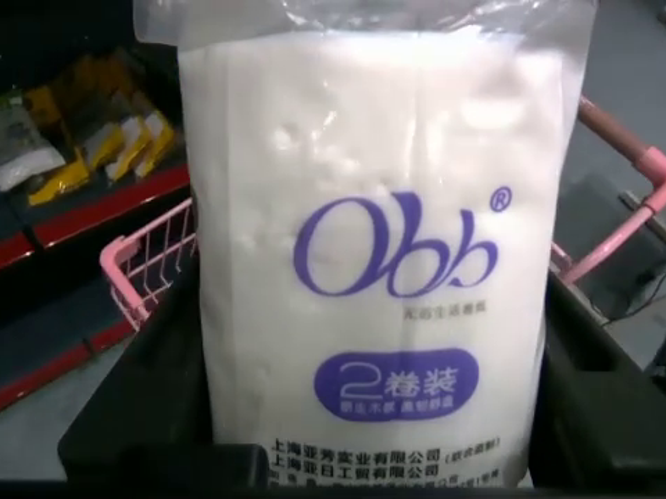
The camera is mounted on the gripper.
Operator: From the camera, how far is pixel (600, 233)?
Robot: 1808 mm
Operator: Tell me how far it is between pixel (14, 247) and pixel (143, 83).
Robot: 362 mm
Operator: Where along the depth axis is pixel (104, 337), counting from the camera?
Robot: 1057 mm
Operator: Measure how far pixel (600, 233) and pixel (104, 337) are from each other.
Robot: 1751 mm
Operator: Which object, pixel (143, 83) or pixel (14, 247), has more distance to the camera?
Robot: Pixel (143, 83)
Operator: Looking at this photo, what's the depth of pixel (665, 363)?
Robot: 1405 mm
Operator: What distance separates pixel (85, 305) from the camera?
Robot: 1054 mm
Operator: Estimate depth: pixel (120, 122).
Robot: 763 mm
